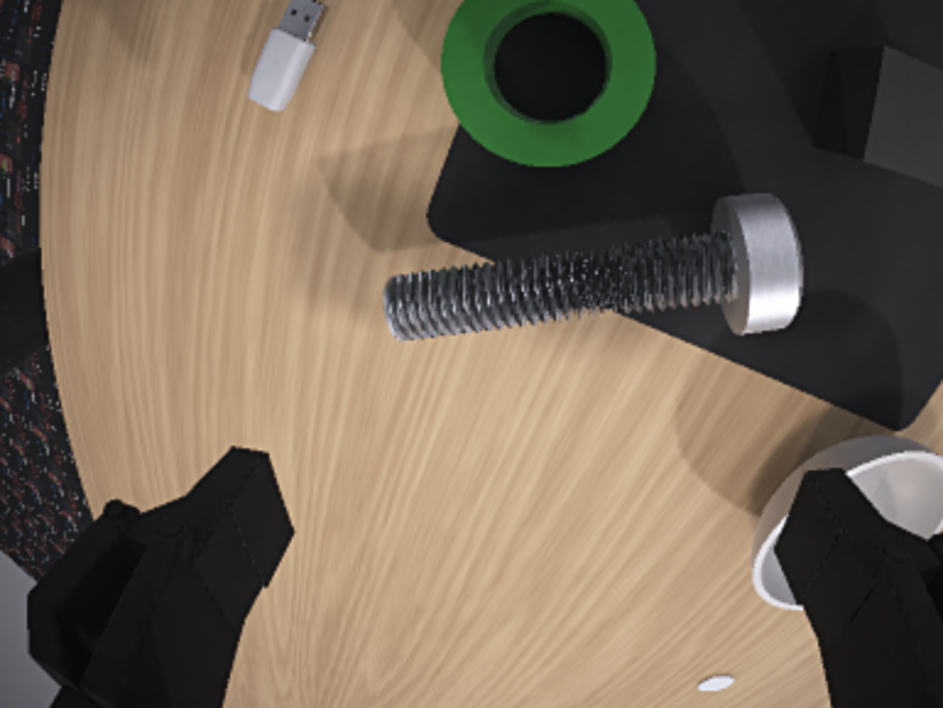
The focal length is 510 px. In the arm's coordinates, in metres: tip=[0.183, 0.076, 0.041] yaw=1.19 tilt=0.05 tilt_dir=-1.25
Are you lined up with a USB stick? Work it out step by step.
USB stick: pixel (287, 52)
Going straight down, the gripper lands at: (550, 339)
Error right in the image ≈ -0.080 m
Error up in the image ≈ 0.092 m
Image right, in the arm's axes = (cos(yaw), sin(yaw)) = (cos(1.19), sin(1.19)) = (0.372, 0.928)
Image up, in the arm's axes = (-sin(yaw), cos(yaw)) = (-0.928, 0.372)
Move = error right × image right + error up × image up = -0.080 × (0.372, 0.928) + 0.092 × (-0.928, 0.372) = (-0.115, -0.040) m
New position = tip + move = (0.183, 0.076) + (-0.115, -0.040) = (0.068, 0.036) m
Length of the move = √((-0.115)² + (-0.040)²) = 0.122 m
Lined up (within 0.02 m)? 0.122 ≥ 0.02, so no
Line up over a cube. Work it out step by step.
Cube: pixel (890, 111)
Going straight down, the gripper lands at: (550, 339)
Error right in the image ≈ 0.085 m
Error up in the image ≈ 0.085 m
Image right, in the arm's axes = (cos(yaw), sin(yaw)) = (cos(1.19), sin(1.19)) = (0.372, 0.928)
Image up, in the arm's axes = (-sin(yaw), cos(yaw)) = (-0.928, 0.372)
Move = error right × image right + error up × image up = 0.085 × (0.372, 0.928) + 0.085 × (-0.928, 0.372) = (-0.047, 0.111) m
New position = tip + move = (0.183, 0.076) + (-0.047, 0.111) = (0.136, 0.187) m
Length of the move = √((-0.047)² + 0.111²) = 0.121 m
Lined up to begin with (within 0.02 m)? 0.121 ≥ 0.02, so no
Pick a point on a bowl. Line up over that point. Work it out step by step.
Bowl: pixel (887, 486)
Going straight down, the gripper lands at: (550, 339)
Error right in the image ≈ 0.154 m
Error up in the image ≈ -0.063 m
Image right, in the arm's axes = (cos(yaw), sin(yaw)) = (cos(1.19), sin(1.19)) = (0.372, 0.928)
Image up, in the arm's axes = (-sin(yaw), cos(yaw)) = (-0.928, 0.372)
Move = error right × image right + error up × image up = 0.154 × (0.372, 0.928) + (-0.063) × (-0.928, 0.372) = (0.116, 0.119) m
New position = tip + move = (0.183, 0.076) + (0.116, 0.119) = (0.299, 0.195) m
Length of the move = √(0.116² + 0.119²) = 0.166 m
Lined up to begin with (within 0.02 m)? 0.166 ≥ 0.02, so no
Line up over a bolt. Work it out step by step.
Bolt: pixel (669, 273)
Going straight down, the gripper lands at: (550, 339)
Error right in the image ≈ 0.031 m
Error up in the image ≈ 0.034 m
Image right, in the arm's axes = (cos(yaw), sin(yaw)) = (cos(1.19), sin(1.19)) = (0.372, 0.928)
Image up, in the arm's axes = (-sin(yaw), cos(yaw)) = (-0.928, 0.372)
Move = error right × image right + error up × image up = 0.031 × (0.372, 0.928) + 0.034 × (-0.928, 0.372) = (-0.020, 0.041) m
New position = tip + move = (0.183, 0.076) + (-0.020, 0.041) = (0.163, 0.117) m
Length of the move = √((-0.020)² + 0.041²) = 0.046 m
Lined up to begin with (within 0.02 m)? 0.046 ≥ 0.02, so no
